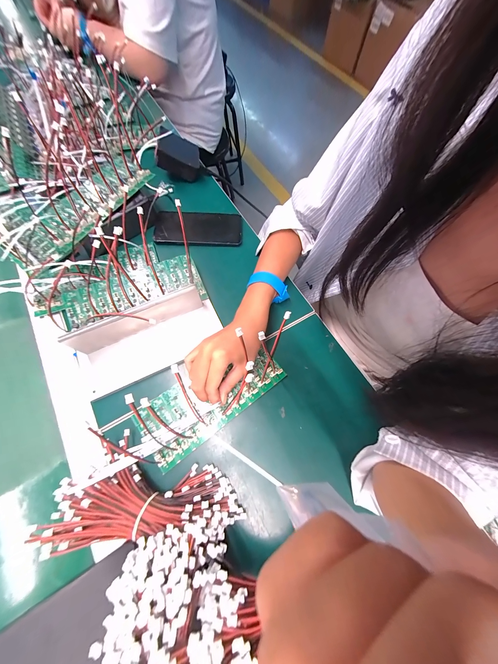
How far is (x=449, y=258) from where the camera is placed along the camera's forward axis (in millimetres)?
195

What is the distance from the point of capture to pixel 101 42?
44.2 cm

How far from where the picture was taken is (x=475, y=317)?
189 millimetres

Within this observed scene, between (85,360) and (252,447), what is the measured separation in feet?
0.856

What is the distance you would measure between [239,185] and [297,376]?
143.4cm

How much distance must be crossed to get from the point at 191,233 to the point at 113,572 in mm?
450

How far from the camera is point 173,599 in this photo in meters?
0.175

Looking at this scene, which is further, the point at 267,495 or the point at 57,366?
the point at 57,366

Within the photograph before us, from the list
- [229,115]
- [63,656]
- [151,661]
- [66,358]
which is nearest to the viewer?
[151,661]

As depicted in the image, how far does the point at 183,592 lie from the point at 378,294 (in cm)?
35.7

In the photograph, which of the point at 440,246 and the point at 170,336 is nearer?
the point at 440,246

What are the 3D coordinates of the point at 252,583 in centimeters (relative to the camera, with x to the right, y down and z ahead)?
(0.3, 22.5, 19.7)

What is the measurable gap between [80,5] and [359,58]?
7.207 feet

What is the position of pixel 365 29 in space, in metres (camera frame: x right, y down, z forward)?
(0.870, -2.264, 1.644)

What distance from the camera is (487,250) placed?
0.169m

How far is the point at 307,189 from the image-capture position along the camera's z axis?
29.7cm

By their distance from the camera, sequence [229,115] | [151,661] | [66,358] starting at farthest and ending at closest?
1. [229,115]
2. [66,358]
3. [151,661]

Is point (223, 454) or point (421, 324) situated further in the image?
point (223, 454)

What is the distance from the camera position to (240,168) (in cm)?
130.1

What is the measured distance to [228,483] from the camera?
10.50 inches

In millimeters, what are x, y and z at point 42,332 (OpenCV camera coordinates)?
(-314, 0, 334)

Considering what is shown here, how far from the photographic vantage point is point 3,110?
44.4 cm

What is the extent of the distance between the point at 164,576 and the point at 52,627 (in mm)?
150
